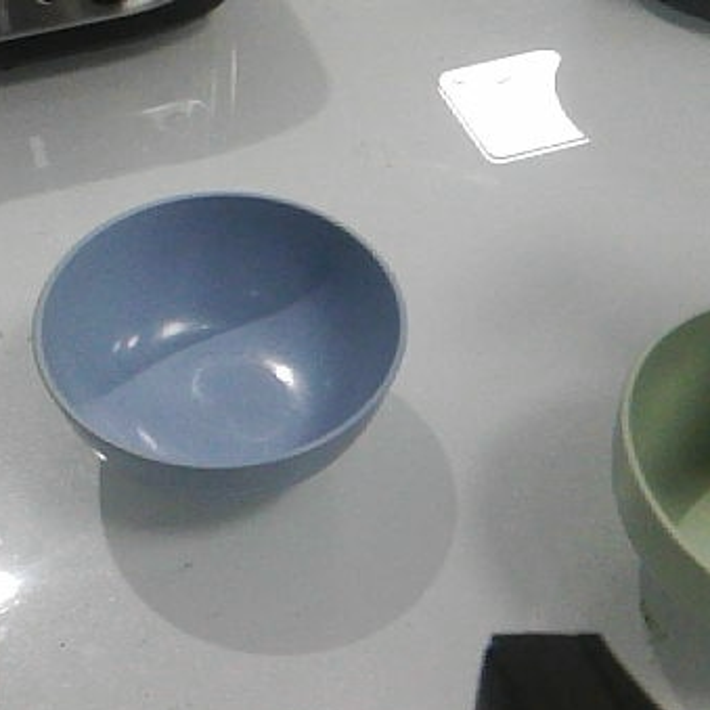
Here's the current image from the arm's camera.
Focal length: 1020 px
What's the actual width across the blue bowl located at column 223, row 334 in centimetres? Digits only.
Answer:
13.1
